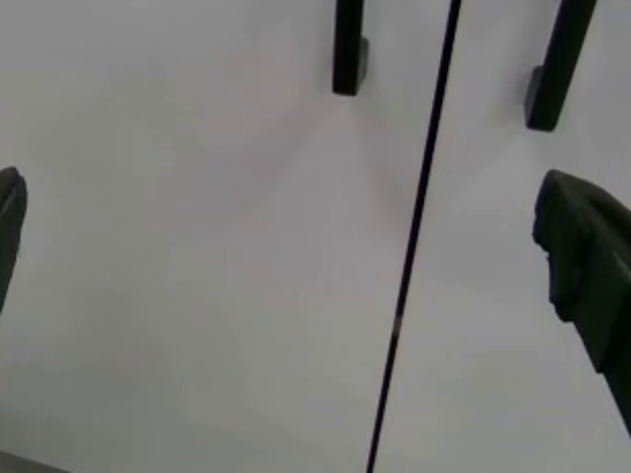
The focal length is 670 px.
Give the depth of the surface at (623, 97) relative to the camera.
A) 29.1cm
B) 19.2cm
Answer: A)
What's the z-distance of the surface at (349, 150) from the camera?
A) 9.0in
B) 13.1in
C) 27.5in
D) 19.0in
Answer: B)
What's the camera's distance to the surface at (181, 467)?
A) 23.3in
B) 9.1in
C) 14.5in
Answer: A)
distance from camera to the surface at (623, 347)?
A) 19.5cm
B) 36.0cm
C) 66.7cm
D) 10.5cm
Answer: D)
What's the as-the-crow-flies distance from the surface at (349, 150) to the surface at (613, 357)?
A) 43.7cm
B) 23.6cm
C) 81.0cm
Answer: B)
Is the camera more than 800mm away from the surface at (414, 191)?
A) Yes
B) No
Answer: B)
